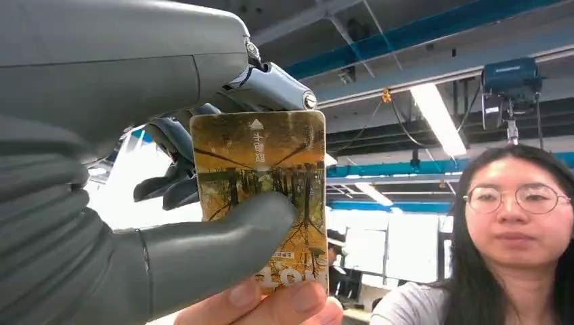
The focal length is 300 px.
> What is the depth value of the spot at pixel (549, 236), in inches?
16.3 inches or so.
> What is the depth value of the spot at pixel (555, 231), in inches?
16.3 inches or so.
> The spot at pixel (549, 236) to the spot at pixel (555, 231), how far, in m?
Straight line: 0.011 meters.
